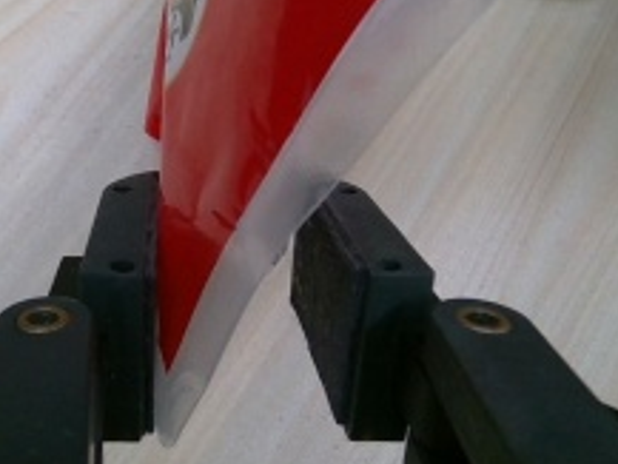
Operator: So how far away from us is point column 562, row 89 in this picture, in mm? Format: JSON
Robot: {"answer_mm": 247}
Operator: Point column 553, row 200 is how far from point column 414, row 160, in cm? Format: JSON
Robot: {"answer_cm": 4.9}
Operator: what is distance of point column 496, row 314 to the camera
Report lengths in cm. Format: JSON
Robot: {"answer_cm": 8.4}
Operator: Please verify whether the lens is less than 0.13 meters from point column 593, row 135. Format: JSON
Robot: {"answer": false}
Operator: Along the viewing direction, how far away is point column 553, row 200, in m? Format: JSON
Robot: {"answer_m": 0.226}
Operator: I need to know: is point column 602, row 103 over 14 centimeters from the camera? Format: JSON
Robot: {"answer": true}
